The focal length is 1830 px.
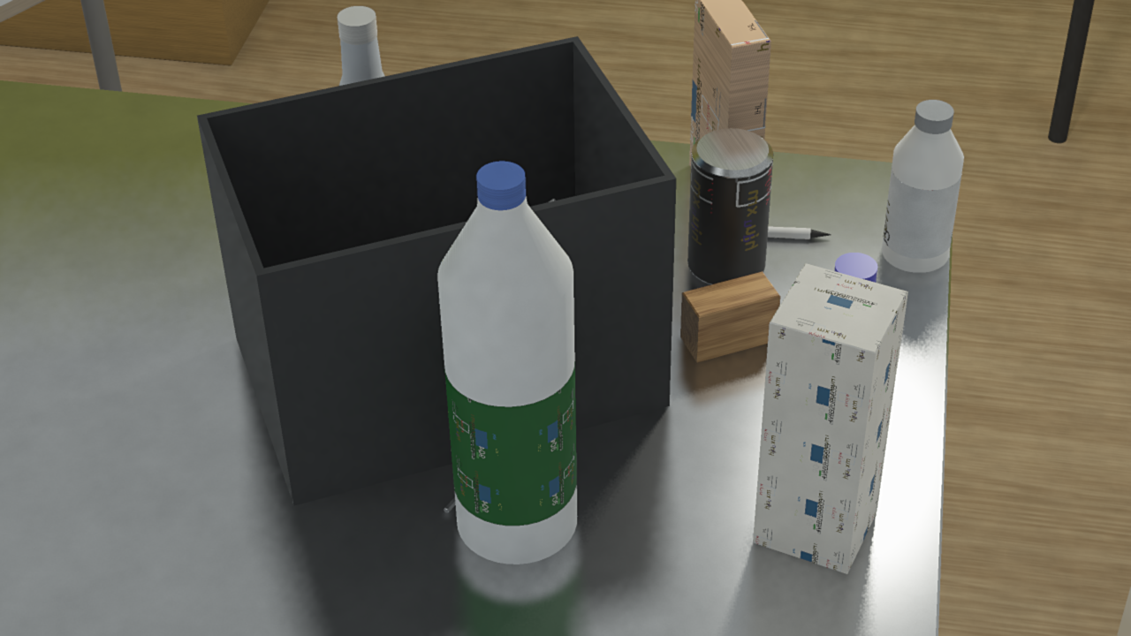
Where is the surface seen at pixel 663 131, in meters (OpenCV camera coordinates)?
(0.149, -0.284, 2.784)

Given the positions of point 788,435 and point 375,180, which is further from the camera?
point 375,180

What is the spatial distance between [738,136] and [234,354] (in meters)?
0.445

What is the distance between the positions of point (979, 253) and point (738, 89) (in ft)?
3.687

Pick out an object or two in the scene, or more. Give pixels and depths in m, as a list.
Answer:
- block [728, 316]: 1.444 m

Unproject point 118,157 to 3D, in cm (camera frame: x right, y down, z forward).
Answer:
(-41.3, -14.8, 169.1)

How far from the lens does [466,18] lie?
3.038 meters

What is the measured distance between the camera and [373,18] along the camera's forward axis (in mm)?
1430

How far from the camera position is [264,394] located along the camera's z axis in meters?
1.365

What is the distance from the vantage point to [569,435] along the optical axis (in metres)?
1.257

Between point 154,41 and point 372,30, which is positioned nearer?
point 372,30

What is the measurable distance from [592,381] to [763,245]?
229mm

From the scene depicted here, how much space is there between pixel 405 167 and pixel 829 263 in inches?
14.84

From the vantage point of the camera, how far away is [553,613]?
4.170 ft

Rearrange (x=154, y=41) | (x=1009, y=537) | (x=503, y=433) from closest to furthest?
(x=503, y=433) → (x=1009, y=537) → (x=154, y=41)

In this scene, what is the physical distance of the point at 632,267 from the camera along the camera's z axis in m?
1.322

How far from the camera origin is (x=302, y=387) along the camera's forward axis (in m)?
1.284

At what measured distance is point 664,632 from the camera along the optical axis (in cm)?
125.7
